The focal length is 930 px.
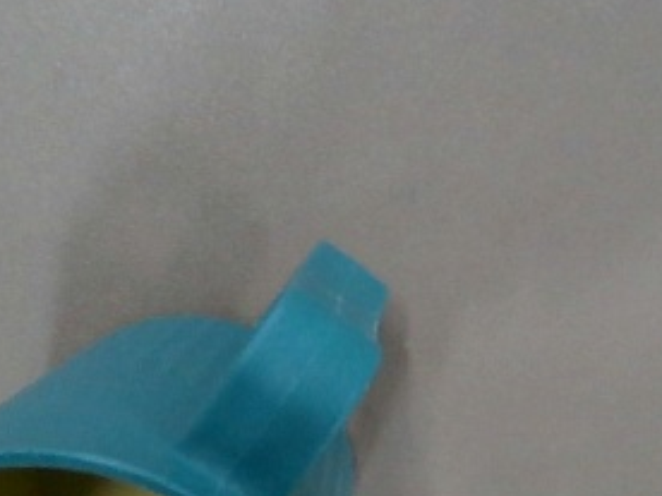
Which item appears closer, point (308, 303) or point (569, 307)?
point (308, 303)

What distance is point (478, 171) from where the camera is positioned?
21.4cm

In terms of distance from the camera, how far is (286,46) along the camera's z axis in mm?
210

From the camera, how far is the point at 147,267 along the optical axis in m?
0.217

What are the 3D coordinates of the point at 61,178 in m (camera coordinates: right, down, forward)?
(-0.061, -0.016, 0.214)

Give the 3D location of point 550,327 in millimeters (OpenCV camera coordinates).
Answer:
(53, 19, 220)

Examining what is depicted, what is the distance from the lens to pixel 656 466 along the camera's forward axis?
0.224 meters

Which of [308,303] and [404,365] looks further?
[404,365]

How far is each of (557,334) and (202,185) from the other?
9.1 centimetres

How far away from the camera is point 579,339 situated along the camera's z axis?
0.220 metres

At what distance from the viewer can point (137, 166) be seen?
0.702 ft

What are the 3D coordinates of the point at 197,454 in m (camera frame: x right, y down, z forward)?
(-0.019, 0.029, 0.133)

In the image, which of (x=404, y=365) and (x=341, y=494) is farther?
(x=404, y=365)

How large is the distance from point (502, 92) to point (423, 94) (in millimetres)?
18

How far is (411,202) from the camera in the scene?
215 millimetres

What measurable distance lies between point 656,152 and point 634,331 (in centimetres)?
4.3

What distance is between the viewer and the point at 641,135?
0.213 metres

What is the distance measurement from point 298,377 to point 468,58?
0.331ft

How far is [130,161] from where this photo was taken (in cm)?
21.4

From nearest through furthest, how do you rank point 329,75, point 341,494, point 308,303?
point 308,303
point 341,494
point 329,75

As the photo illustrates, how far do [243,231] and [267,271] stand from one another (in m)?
0.011

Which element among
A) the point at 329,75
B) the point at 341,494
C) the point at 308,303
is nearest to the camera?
the point at 308,303
